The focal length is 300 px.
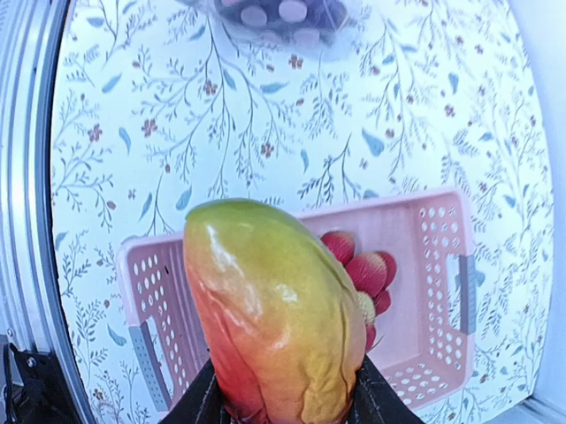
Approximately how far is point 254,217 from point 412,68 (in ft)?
1.14

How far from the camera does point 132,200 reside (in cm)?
27.4

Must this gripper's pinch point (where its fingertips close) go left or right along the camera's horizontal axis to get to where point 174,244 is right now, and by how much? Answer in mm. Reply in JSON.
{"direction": "left", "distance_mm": 107}

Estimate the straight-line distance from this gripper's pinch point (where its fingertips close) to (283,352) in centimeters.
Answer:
3.6

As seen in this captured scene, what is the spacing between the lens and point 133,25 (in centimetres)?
27.3

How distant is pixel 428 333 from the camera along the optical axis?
0.30m

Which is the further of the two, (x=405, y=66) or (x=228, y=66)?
(x=405, y=66)

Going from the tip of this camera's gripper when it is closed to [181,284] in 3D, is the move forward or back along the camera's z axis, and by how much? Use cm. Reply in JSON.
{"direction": "forward", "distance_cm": 18.5}

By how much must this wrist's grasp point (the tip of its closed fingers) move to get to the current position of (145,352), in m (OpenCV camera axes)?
(-0.108, 0.057, 0.103)

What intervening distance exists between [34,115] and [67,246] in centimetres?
16.1

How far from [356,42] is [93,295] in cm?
40.8

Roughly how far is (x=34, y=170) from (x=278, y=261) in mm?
342

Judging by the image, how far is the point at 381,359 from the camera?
1.002ft

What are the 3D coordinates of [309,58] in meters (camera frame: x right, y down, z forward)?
(0.028, -0.166, 0.302)

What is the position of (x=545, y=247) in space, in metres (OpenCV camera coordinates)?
(0.420, 0.061, 0.356)

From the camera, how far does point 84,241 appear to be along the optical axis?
26.5 centimetres

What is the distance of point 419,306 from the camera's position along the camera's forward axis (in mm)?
313

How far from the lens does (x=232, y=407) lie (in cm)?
7.0

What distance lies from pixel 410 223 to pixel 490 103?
8.88 inches

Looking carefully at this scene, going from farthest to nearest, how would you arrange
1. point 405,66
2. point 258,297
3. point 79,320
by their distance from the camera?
point 405,66 > point 79,320 > point 258,297

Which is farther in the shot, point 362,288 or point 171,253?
point 171,253

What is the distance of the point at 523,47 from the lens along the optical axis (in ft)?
1.18

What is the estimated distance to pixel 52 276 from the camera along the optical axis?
260 millimetres

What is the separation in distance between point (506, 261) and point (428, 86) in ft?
0.86

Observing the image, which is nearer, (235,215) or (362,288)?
(235,215)

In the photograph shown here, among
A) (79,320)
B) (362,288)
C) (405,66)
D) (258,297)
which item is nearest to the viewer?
(258,297)

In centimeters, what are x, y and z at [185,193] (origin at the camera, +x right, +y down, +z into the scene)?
(-9.6, -1.5, 28.2)
